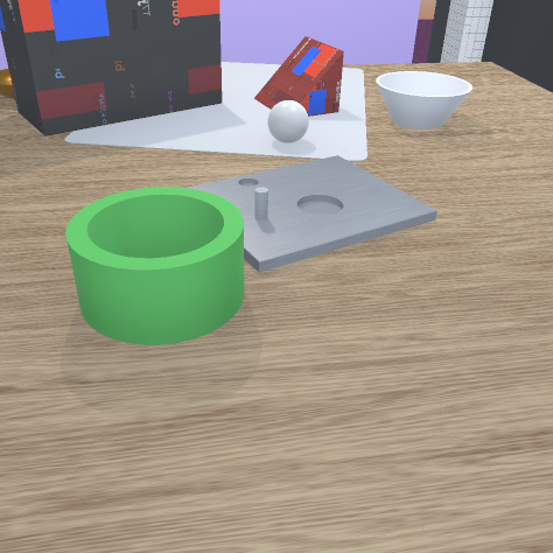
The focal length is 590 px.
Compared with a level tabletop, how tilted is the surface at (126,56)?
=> roughly 90 deg
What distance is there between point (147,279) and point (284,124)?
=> roughly 30 centimetres
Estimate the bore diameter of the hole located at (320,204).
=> roughly 4 centimetres
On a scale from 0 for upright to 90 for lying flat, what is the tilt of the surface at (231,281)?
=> roughly 0 deg
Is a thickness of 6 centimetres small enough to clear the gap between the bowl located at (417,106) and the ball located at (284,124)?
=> yes
